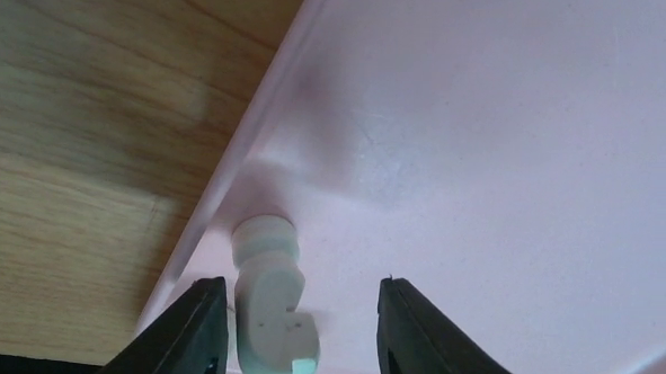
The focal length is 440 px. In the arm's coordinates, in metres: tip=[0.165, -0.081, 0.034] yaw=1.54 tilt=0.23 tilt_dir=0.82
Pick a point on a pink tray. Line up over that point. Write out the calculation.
Pink tray: pixel (454, 124)
Where the gripper would land: (304, 305)
Offset right in the picture ≈ 0.039 m
Offset up in the picture ≈ 0.029 m
Picture right, in the arm's axes = (cos(yaw), sin(yaw)) = (cos(1.54), sin(1.54)) = (0.031, 1.000)
Picture up, in the arm's axes = (-sin(yaw), cos(yaw)) = (-1.000, 0.031)
Move = offset right × picture right + offset up × picture up = 0.039 × (0.031, 1.000) + 0.029 × (-1.000, 0.031) = (-0.028, 0.040) m
New position = tip + move = (0.165, -0.081) + (-0.028, 0.040) = (0.137, -0.041) m
Length of the move = √((-0.028)² + 0.040²) = 0.049 m
Lined up before the move (within 0.02 m)? 0.049 ≥ 0.02, so no
